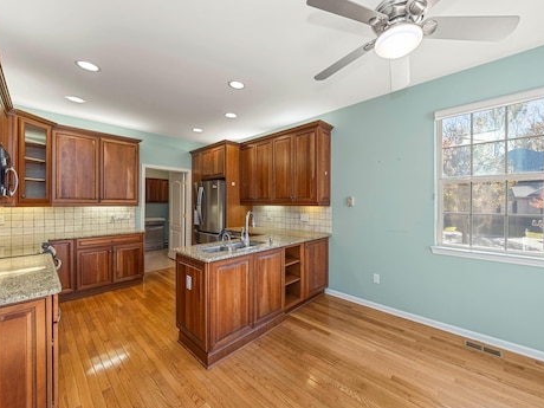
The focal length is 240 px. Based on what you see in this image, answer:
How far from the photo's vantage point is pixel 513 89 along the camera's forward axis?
6.79ft

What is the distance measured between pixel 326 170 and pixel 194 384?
2.84m

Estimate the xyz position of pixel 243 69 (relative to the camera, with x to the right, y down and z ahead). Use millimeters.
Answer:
(-262, -1310, 2492)

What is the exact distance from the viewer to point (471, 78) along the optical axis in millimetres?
2317

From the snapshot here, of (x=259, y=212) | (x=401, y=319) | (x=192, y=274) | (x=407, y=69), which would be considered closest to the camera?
(x=407, y=69)

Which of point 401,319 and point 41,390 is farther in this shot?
point 401,319

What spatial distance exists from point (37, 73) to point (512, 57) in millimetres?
4567

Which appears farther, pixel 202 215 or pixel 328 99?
pixel 202 215

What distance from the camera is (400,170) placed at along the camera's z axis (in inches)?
110

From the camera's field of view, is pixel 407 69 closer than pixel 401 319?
Yes

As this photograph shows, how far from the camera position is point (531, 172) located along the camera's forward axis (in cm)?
199

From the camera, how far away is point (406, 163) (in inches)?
108

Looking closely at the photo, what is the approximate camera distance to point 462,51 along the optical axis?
207 cm

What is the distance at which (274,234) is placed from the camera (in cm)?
359

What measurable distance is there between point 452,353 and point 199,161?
15.6 ft

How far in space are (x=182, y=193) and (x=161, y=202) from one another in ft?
7.64

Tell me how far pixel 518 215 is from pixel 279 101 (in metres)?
2.83

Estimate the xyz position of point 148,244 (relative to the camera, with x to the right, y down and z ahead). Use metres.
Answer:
(-3.29, 1.12, 6.88)

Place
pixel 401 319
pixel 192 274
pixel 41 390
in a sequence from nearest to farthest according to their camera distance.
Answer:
pixel 41 390 < pixel 192 274 < pixel 401 319

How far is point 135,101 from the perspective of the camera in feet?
10.9

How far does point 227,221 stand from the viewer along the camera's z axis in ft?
14.1

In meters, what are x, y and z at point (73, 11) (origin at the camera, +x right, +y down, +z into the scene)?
(-1.34, -1.31, 1.86)

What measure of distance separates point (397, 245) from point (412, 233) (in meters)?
0.22
